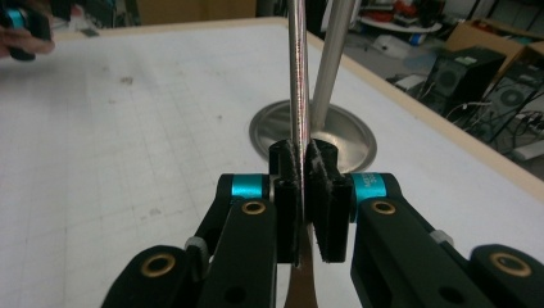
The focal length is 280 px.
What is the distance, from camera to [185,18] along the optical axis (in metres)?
1.792

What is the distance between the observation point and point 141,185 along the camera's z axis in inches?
9.88

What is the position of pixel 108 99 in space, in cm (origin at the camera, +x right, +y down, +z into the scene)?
(-20.5, -6.8, 34.8)

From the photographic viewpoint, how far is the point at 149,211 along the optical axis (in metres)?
0.231

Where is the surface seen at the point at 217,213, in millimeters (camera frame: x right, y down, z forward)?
(-15, 17, 77)

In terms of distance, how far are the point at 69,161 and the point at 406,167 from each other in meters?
0.339

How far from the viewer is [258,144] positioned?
0.993 feet

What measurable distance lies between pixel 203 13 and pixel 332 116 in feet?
5.817

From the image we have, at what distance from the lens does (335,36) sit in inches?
9.73

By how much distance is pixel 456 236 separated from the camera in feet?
0.780

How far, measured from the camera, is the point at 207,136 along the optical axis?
310 millimetres

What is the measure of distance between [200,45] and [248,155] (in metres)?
0.305

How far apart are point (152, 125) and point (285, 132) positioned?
0.152 metres

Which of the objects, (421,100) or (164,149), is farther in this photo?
(421,100)

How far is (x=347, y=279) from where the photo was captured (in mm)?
202

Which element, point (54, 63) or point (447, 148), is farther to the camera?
point (54, 63)

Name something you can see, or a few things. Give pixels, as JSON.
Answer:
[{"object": "thin metal shaft", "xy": [298, 71]}]

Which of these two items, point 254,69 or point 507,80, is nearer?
point 254,69
